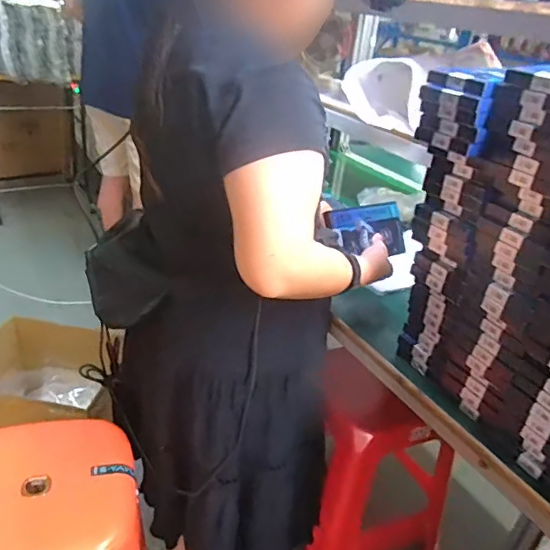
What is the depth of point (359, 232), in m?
0.870
